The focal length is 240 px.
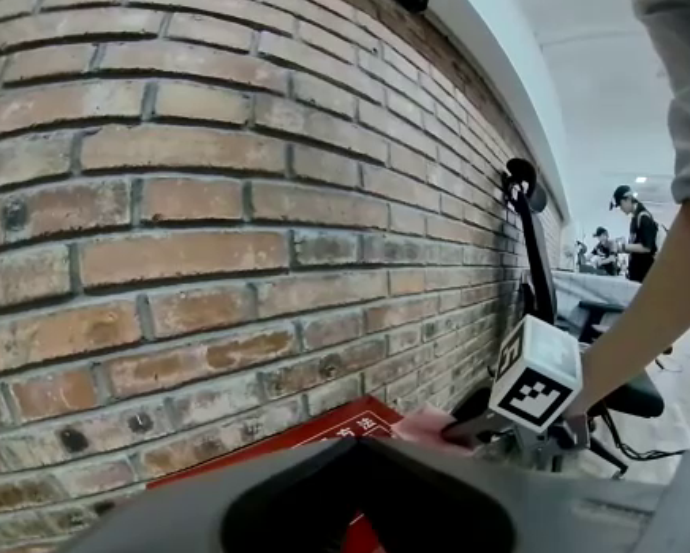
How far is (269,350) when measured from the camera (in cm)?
29.4

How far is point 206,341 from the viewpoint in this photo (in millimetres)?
245

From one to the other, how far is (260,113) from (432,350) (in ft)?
1.882

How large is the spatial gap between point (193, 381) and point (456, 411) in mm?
341

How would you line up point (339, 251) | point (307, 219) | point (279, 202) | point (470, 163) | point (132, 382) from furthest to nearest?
point (470, 163) → point (339, 251) → point (307, 219) → point (279, 202) → point (132, 382)

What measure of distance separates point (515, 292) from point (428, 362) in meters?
0.797

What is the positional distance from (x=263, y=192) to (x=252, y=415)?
29.0cm

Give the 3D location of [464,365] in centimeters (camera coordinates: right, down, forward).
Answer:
(39.0, 27.7, 68.5)

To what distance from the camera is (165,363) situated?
21.4cm

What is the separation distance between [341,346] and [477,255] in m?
0.537

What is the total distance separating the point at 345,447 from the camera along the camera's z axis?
0.082 meters

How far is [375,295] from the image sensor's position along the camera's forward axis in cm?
41.1

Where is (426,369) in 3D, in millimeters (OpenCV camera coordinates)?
(202, 225, 536)

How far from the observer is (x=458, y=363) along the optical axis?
649 millimetres

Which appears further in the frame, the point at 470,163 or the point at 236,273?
the point at 470,163

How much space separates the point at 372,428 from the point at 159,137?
1.468 ft

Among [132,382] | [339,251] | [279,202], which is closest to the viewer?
[132,382]

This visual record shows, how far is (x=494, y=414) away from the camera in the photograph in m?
0.205

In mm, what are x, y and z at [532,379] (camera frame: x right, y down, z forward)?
(162, 82, 159)

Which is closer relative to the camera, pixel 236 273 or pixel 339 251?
pixel 236 273

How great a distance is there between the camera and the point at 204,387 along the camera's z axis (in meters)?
0.240

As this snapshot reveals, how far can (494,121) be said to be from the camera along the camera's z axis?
775 mm

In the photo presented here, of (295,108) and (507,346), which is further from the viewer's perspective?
(295,108)
